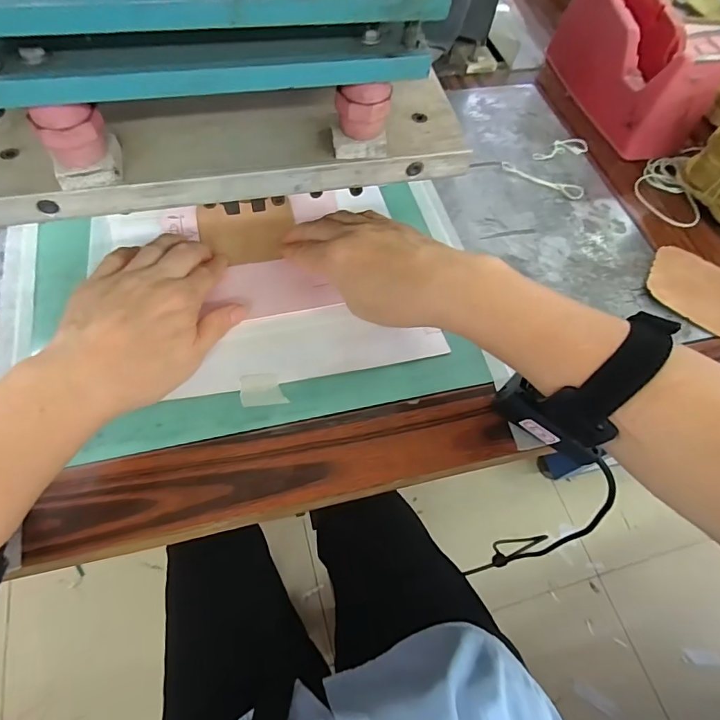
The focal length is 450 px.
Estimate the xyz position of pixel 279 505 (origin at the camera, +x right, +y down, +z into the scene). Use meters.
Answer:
(-0.051, 0.091, 0.283)

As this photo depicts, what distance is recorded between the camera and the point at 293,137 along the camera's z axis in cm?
28.5

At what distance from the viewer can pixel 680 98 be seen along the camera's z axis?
42.9 cm

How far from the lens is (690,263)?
1.362ft

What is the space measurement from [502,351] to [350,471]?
0.408 feet

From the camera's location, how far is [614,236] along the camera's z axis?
0.42 metres

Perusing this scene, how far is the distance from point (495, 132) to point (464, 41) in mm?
126

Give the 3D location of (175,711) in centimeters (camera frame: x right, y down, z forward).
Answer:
(-18.6, 35.3, 44.6)

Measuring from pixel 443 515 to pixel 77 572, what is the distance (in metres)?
0.77

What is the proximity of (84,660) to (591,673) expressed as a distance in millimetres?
999

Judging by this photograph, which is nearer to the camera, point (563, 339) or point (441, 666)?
point (563, 339)

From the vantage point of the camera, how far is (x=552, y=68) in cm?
54.6

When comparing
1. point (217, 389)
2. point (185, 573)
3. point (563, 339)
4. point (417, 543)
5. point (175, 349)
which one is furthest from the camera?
point (417, 543)

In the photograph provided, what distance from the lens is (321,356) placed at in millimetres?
328

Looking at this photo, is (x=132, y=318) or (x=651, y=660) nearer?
(x=132, y=318)

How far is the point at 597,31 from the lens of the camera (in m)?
0.49

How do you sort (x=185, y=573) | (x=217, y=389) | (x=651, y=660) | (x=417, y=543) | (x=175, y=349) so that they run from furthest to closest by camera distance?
(x=651, y=660) → (x=417, y=543) → (x=185, y=573) → (x=217, y=389) → (x=175, y=349)

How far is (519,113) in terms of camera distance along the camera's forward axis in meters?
0.50

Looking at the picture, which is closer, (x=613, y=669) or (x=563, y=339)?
(x=563, y=339)

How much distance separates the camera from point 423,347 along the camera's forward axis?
34.3 centimetres

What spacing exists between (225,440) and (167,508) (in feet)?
0.17

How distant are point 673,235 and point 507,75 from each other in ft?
0.88

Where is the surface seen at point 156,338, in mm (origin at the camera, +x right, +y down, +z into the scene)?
(-122, -13, 267)
